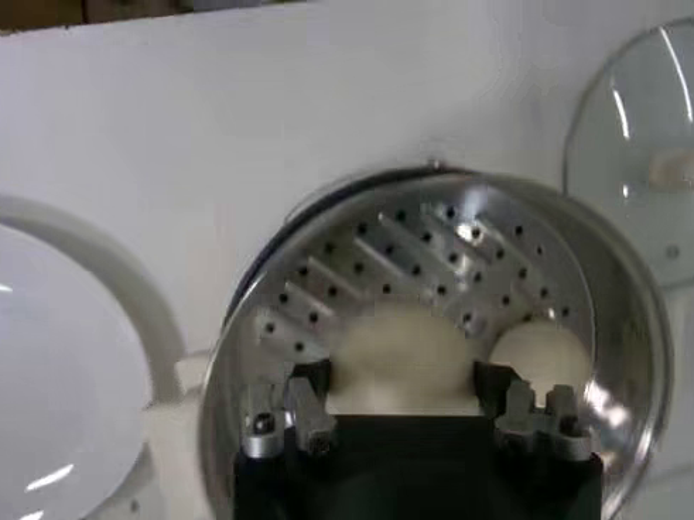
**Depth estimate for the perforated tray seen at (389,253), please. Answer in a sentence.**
The depth is 0.319 meters.

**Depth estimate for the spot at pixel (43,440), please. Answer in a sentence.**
The depth is 0.462 meters.

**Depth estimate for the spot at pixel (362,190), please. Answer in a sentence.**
The depth is 0.285 meters.

